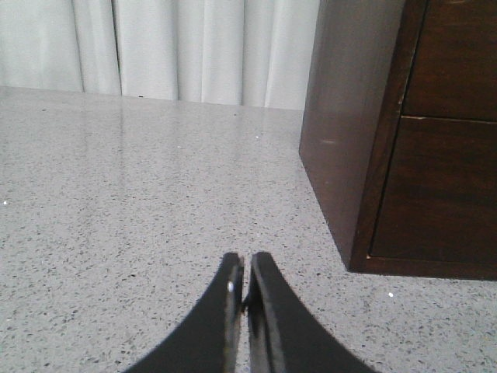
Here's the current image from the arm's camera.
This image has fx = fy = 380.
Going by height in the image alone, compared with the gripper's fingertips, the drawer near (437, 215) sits higher.
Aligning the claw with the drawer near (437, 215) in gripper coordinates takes 5.0 inches to the right and 1.8 inches down.
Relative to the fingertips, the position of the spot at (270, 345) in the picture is lower.
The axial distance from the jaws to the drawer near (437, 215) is 5.1 inches.
